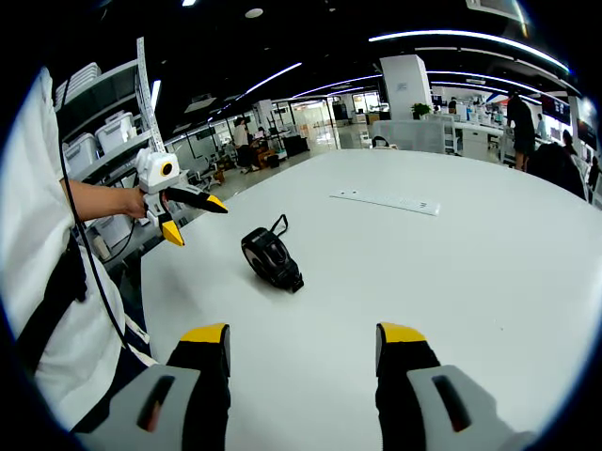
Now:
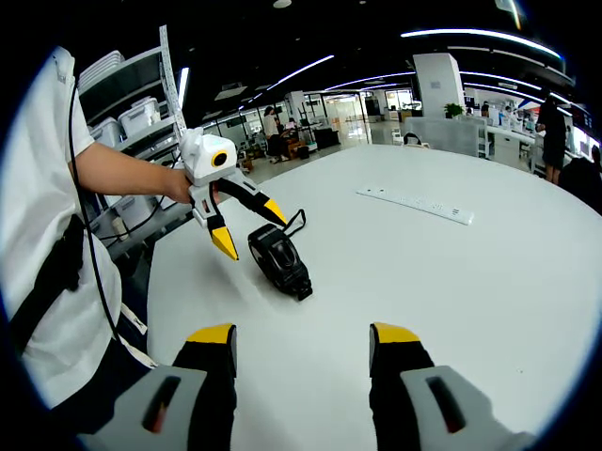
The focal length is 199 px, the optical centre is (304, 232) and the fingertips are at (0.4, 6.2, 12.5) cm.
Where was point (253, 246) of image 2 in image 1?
[248, 248]
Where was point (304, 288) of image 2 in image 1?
[297, 281]
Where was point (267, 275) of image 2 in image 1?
[261, 275]
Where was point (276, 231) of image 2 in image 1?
[267, 233]
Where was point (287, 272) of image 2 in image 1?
[280, 268]
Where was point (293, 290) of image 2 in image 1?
[287, 284]
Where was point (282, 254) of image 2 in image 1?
[276, 252]
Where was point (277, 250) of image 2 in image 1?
[271, 249]
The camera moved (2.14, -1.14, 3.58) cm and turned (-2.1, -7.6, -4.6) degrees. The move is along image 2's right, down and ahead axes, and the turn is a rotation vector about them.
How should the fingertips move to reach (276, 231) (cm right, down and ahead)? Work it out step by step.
In image 1: (267, 233)
Lens distortion: small
Corrected for the turn = (267, 233) rotated by (2.1, 7.6, 4.6) degrees = (294, 224)
Parallax in x = 294 - 276 = 18 px
Pixels from centre = 294 - 304 = -10 px
Depth = (focal length * move right - pixels from centre * move ahead) / parallax = (199 * 2.14 - (-10) * 3.58) / 18 = (425.86 - (-35.8)) / 18 = 461.66 / 18 = 25.6 cm
Right of the camera = (x - centre x) * depth / focal length = (276 - 304) * 25.6 / 199 = -3.6 cm
Down from the camera = (y - centre y) * depth / focal length = (231 - 232) * 25.6 / 199 = -0.1 cm
From the fingertips = (right, down, depth) - fingertips = (-3.6, -0.1, 25.6) - (0.4, 6.2, 12.5) = (-4.0, -6.3, 13.1) cm
Would the fingertips close on that exact spot? no
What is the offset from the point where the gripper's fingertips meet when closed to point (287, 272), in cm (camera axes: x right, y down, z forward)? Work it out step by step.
In image 1: (280, 268)
Lens distortion: small
Corrected for the turn = (280, 268) rotated by (2.1, 7.6, 4.6) degrees = (304, 259)
Parallax in x = 304 - 287 = 17 px
Pixels from centre = 304 - 304 = 0 px
Depth = (focal length * move right - pixels from centre * move ahead) / parallax = (199 * 2.14 - 0 * 3.58) / 17 = (425.86 - 0) / 17 = 425.86 / 17 = 25.1 cm
Right of the camera = (x - centre x) * depth / focal length = (287 - 304) * 25.1 / 199 = -2.1 cm
Down from the camera = (y - centre y) * depth / focal length = (272 - 232) * 25.1 / 199 = 5.0 cm
From the fingertips = (right, down, depth) - fingertips = (-2.1, 5.0, 25.1) - (0.4, 6.2, 12.5) = (-2.5, -1.2, 12.6) cm
Would the fingertips close on that exact spot? no
